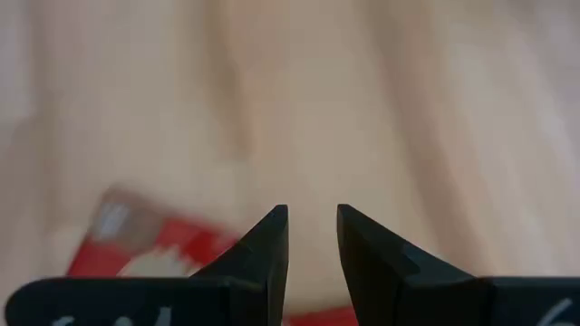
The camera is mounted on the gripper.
> How far is the popcorn bag at (143, 241) from where the picture was taken? A rough figure will do.
~7 in
> Where do I need to move, side to side and up and down, to be pointing at the popcorn bag at (143, 241)? A rough figure will do.
Left 4 in / down 2 in
